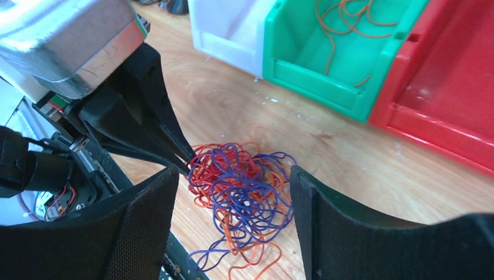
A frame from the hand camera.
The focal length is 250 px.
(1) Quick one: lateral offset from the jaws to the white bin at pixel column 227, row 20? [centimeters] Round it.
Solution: Left 2 centimeters
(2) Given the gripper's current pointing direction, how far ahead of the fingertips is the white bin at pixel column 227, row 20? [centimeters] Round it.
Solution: 27 centimeters
